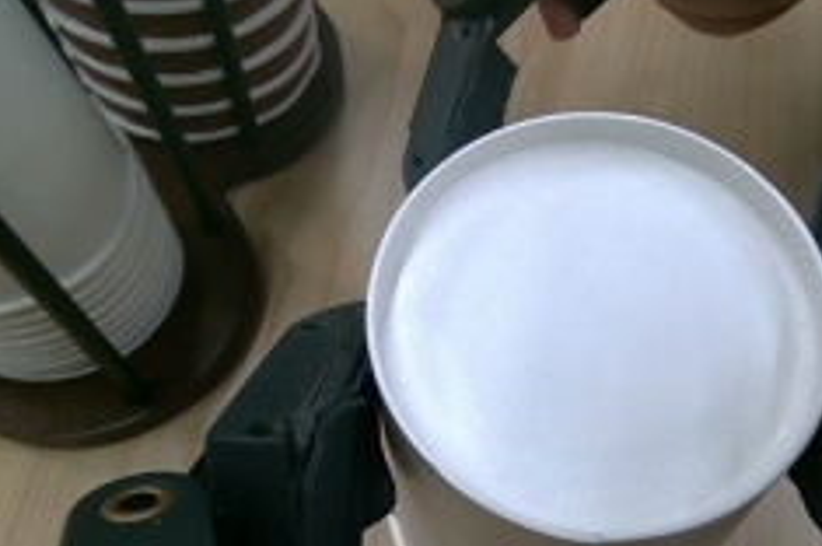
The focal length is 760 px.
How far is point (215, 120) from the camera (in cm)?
26.5
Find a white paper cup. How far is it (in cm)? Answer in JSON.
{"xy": [606, 320], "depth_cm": 9.0}
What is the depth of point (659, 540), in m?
0.080
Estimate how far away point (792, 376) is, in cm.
8.9
